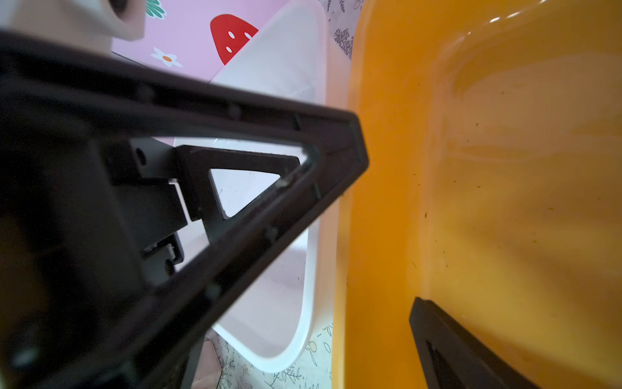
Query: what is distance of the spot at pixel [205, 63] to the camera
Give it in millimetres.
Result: 497 mm
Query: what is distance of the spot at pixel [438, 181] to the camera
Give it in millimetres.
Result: 143 mm
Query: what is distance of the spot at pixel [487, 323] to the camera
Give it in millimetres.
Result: 118 mm
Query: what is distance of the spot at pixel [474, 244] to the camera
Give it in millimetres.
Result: 126 mm
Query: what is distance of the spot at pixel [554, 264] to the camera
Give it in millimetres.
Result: 104 mm
